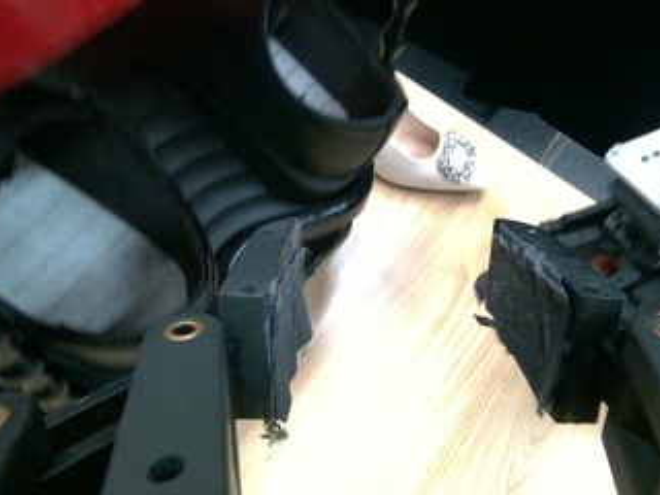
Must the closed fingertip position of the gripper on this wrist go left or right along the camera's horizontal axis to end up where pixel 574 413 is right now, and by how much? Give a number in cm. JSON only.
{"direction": "right", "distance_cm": 2.9}

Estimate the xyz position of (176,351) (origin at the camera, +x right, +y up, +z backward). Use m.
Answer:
(-0.023, -0.015, -0.067)

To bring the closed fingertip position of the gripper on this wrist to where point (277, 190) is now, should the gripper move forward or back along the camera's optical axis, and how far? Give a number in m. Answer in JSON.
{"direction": "forward", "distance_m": 0.172}

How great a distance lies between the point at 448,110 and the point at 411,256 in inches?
9.21

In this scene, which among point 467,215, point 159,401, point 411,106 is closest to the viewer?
point 159,401

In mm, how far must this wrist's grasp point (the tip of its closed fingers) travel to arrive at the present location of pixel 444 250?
343

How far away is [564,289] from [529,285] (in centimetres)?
1.2

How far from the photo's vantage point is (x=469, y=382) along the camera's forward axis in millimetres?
370

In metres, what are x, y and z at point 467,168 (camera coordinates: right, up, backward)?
(0.142, 0.082, -0.455)

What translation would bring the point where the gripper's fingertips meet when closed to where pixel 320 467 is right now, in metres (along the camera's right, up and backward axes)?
(-0.022, -0.155, -0.208)

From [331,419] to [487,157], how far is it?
35.4cm

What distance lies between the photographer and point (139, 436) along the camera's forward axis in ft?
0.175

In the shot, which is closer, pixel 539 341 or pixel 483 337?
pixel 539 341

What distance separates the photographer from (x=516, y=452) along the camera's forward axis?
13.60 inches

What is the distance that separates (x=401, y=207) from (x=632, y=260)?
23.2cm

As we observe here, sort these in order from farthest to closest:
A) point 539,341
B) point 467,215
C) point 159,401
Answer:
1. point 467,215
2. point 539,341
3. point 159,401

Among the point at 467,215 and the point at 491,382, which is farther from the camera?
the point at 467,215

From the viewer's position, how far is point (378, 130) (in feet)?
0.888

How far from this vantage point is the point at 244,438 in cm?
32.1

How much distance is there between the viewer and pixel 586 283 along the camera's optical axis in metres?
0.076

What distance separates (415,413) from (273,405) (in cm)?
29.7

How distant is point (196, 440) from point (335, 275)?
0.352 metres

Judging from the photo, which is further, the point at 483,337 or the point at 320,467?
the point at 483,337

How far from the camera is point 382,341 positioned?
378mm

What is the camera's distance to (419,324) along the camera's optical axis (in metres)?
0.391

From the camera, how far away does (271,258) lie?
3.52 inches

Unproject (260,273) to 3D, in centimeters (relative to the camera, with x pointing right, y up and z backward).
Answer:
(-1.3, -0.5, -8.3)
